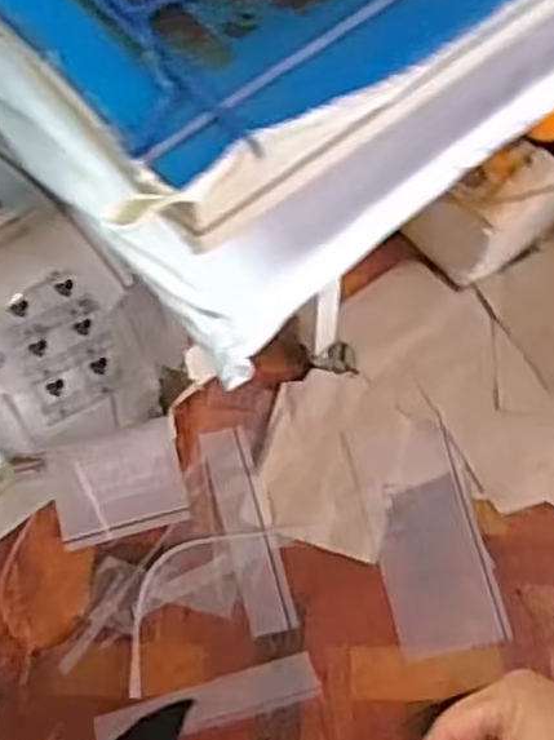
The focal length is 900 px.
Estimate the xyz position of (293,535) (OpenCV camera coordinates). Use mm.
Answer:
(27, 255, 1409)

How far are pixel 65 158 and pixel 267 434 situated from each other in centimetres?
90.8

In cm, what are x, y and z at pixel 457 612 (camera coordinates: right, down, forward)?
(27.6, 36.8, 137.8)

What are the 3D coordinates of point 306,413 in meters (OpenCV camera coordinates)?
(0.050, 0.071, 1.482)

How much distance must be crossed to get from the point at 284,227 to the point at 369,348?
960 mm

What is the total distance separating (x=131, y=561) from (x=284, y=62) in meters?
1.059

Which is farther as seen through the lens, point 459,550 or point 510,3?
point 459,550

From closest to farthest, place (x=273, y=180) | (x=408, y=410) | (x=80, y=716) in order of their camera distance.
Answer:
(x=273, y=180) → (x=80, y=716) → (x=408, y=410)

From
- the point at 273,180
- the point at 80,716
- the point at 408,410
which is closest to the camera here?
the point at 273,180

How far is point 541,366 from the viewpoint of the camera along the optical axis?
4.795 feet

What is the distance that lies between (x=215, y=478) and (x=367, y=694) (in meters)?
0.394

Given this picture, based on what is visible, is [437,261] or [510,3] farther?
[437,261]

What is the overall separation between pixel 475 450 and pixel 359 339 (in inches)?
10.48

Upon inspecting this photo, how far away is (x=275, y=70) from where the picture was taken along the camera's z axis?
0.455m

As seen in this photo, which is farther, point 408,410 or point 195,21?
point 408,410

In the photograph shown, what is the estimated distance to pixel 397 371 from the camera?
1494 mm

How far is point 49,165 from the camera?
2.100 ft

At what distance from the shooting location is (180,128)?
434mm

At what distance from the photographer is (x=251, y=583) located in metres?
1.380

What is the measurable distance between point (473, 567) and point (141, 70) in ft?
3.658

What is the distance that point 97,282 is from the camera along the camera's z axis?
0.744m

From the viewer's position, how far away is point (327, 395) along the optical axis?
149.0cm

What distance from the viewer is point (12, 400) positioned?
118.6 cm
